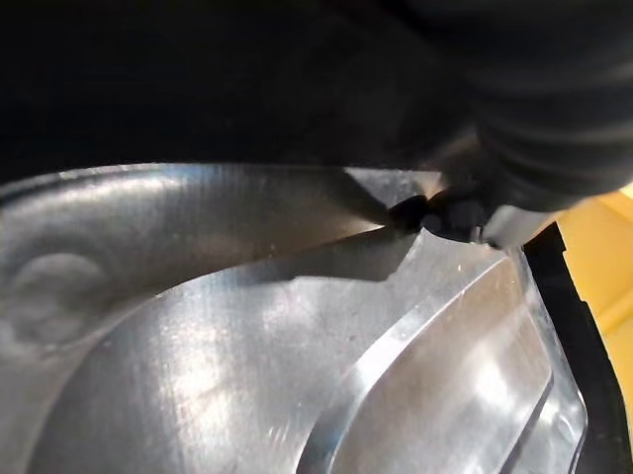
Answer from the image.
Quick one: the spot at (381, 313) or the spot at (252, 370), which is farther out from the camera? That would be the spot at (381, 313).
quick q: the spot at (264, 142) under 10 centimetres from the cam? yes
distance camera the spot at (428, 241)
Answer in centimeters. Somewhere near 12.2 centimetres.
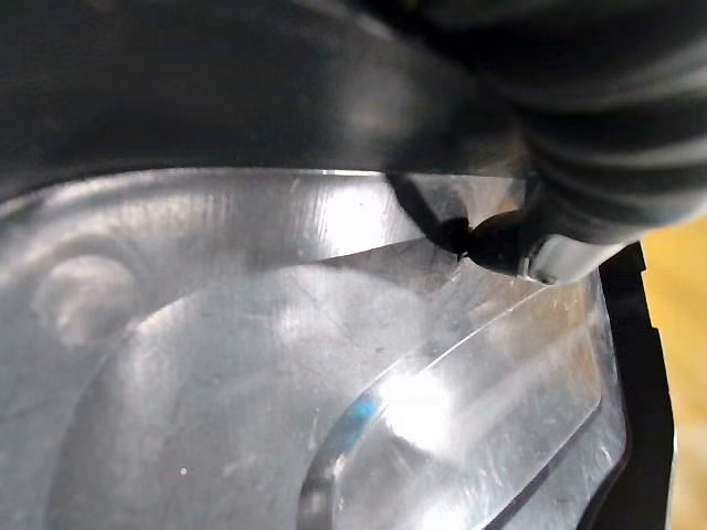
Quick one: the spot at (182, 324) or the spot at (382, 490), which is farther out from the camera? That would be the spot at (382, 490).
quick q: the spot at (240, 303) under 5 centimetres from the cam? no
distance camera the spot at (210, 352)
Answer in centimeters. Somewhere near 7.0 centimetres.
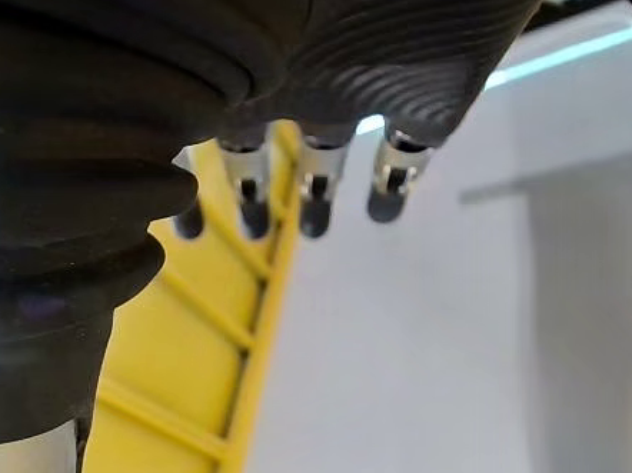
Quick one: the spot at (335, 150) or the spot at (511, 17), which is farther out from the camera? That would be the spot at (335, 150).
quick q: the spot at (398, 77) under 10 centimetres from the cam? yes
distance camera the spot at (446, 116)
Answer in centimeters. Somewhere near 10.0 centimetres.
